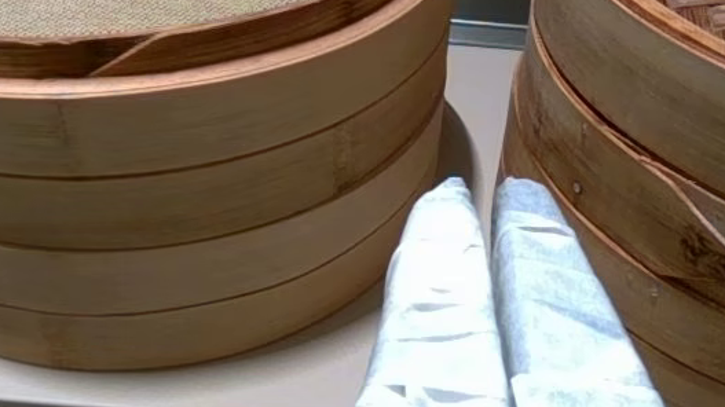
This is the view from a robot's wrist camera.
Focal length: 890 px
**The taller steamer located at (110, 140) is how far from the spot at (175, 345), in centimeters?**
9.7 centimeters

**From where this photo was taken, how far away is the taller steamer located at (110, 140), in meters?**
0.278 meters

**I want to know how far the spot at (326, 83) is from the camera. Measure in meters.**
0.292 meters

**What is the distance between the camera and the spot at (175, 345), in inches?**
13.4 inches

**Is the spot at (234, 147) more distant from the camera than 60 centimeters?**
nope

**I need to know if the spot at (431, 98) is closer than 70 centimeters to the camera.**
yep

